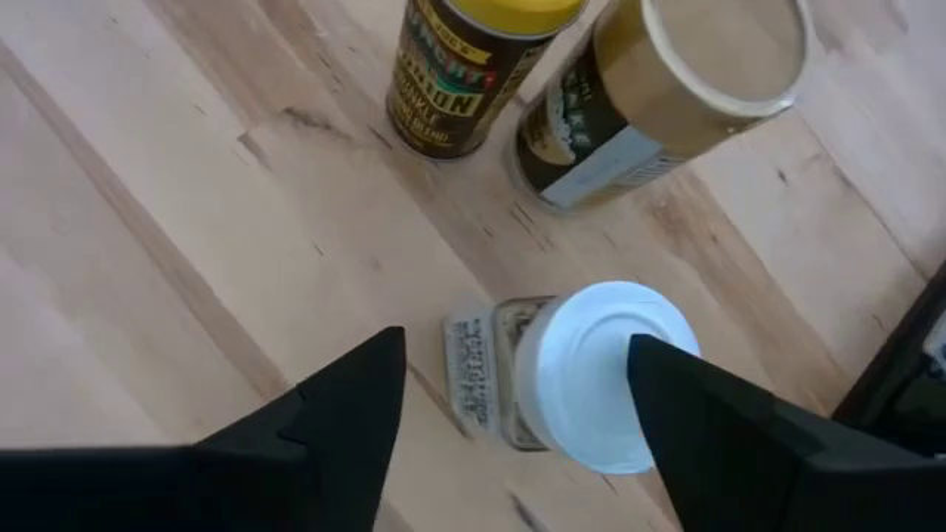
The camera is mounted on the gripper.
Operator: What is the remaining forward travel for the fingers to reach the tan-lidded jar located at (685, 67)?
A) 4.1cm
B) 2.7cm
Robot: A
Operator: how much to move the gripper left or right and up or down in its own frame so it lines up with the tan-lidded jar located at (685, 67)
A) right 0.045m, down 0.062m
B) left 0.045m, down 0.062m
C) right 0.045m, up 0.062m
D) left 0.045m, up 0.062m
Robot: C
